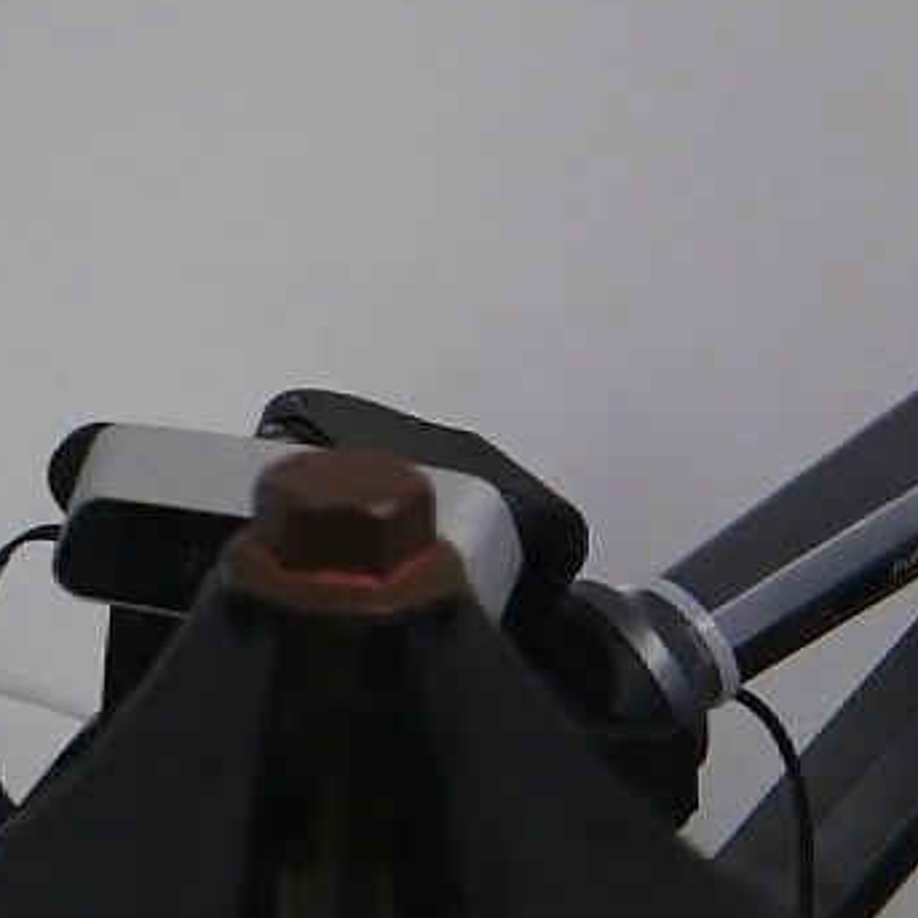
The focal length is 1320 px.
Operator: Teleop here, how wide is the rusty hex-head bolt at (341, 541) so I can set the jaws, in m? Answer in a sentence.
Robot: The physical width of the rusty hex-head bolt at (341, 541) comes out to 0.016 m.
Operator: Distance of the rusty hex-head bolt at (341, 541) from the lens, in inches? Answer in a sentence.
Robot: Seen from the camera, the rusty hex-head bolt at (341, 541) lies at a depth of 4.0 in.
